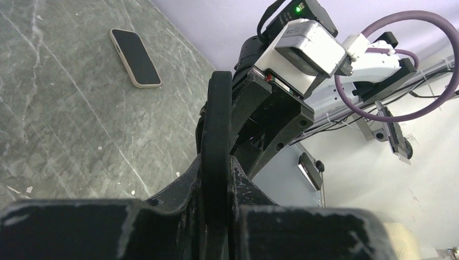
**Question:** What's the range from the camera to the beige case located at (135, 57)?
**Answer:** 53.3 centimeters.

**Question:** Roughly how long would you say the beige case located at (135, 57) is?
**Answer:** Estimated 15.5 centimeters.

